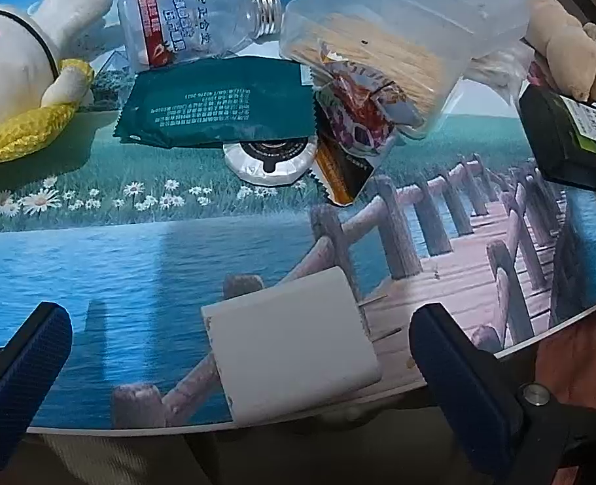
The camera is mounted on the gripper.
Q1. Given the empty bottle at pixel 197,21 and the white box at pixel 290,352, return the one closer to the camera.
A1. The white box

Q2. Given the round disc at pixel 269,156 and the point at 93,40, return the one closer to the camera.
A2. The round disc at pixel 269,156

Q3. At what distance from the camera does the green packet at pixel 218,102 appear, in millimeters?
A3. 153 mm

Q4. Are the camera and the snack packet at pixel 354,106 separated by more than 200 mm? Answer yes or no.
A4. No

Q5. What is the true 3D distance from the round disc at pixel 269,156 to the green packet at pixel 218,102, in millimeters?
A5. 31 mm

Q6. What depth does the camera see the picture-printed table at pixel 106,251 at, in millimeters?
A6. 136 mm

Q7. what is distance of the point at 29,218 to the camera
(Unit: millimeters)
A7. 135 mm

